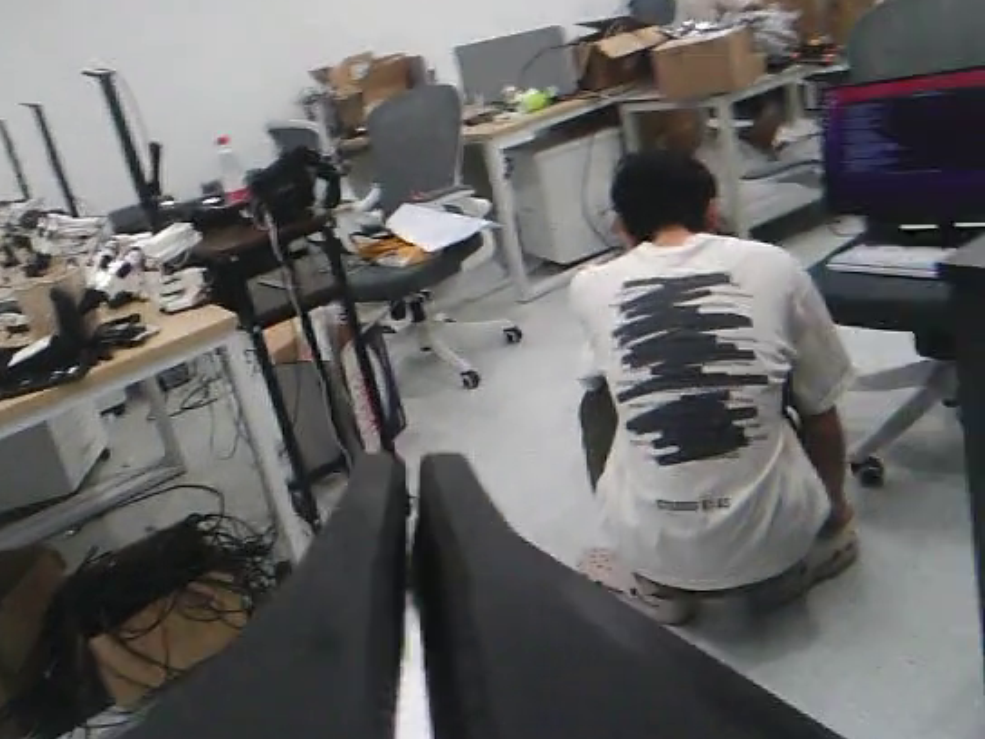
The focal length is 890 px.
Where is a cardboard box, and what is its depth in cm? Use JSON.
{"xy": [714, 64], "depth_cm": 331.2}
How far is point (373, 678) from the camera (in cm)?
7.0
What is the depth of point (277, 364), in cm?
249.1
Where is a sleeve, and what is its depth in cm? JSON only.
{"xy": [822, 364], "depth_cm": 150.6}
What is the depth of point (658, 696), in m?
0.07
